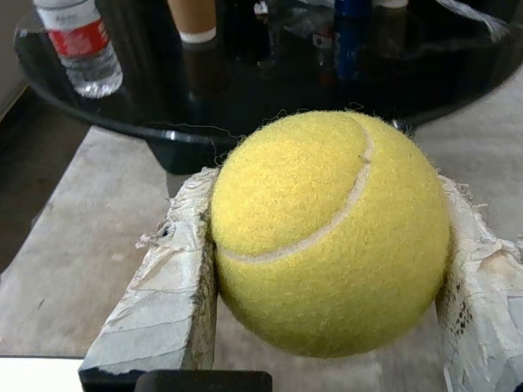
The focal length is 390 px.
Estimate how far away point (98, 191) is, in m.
1.03
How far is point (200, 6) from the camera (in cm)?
58.8
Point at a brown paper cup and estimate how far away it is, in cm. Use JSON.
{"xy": [198, 16], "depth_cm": 59.9}
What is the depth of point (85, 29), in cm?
46.7
